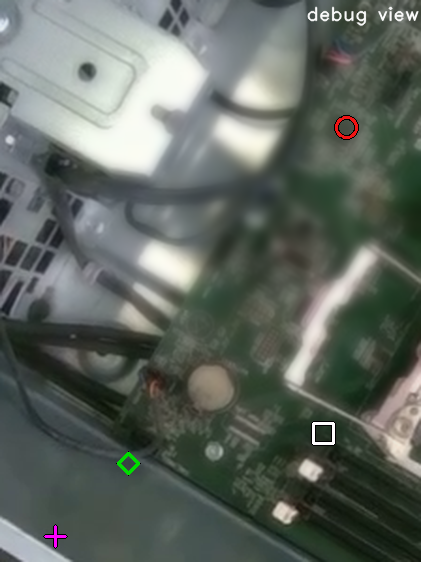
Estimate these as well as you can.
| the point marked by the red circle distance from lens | 0.322 meters |
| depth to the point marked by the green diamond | 0.306 meters |
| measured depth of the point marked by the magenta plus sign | 0.188 meters |
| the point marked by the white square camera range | 0.311 meters |
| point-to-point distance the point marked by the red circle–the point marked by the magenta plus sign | 0.211 meters |
